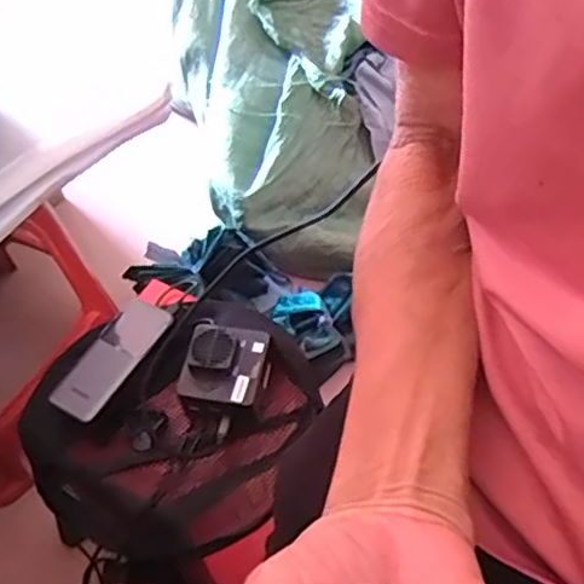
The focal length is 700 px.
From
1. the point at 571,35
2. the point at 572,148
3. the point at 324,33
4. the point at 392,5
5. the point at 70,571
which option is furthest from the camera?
the point at 324,33

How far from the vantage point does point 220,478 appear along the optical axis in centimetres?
63.1

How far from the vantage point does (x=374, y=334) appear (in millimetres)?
319

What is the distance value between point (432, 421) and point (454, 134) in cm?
14.3

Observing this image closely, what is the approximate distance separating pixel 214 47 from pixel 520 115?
1.050 m

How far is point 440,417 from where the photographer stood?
28.8 cm

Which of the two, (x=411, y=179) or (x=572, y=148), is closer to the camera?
(x=572, y=148)

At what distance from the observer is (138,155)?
45.76 inches

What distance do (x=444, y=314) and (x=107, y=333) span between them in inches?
16.91

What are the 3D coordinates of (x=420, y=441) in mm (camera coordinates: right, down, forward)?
(51, 60, 280)

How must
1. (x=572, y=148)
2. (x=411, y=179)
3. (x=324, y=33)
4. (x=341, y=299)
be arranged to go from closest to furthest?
(x=572, y=148) < (x=411, y=179) < (x=341, y=299) < (x=324, y=33)

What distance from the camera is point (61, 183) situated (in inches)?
28.92

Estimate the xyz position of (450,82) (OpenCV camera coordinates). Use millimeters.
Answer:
(70, -93, 309)

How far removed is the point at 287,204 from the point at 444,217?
762 mm

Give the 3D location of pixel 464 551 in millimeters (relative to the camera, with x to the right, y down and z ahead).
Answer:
(61, 91, 246)

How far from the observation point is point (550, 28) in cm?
19.4

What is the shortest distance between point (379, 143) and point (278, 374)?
0.555m

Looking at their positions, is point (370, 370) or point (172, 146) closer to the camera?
point (370, 370)

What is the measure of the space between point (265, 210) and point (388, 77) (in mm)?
296

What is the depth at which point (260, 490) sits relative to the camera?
0.642 m

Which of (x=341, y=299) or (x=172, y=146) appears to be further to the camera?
(x=172, y=146)

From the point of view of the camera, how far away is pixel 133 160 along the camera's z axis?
116.0cm

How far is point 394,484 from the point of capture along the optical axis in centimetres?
26.8
